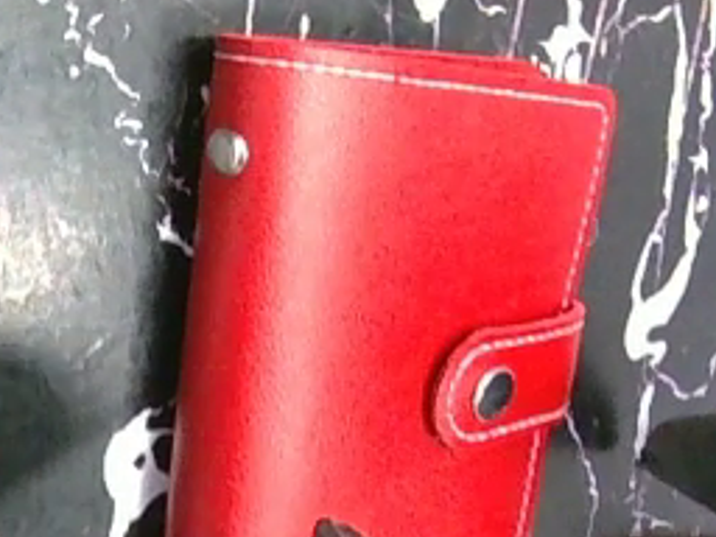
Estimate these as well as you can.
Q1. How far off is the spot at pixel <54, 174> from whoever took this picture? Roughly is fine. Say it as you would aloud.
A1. fifteen centimetres

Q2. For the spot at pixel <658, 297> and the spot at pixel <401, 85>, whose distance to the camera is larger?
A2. the spot at pixel <658, 297>

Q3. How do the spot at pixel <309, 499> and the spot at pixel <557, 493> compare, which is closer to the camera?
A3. the spot at pixel <309, 499>

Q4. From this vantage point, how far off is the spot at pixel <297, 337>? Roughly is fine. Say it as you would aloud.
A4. sixteen centimetres

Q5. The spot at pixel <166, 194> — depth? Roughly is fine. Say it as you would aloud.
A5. seventeen centimetres

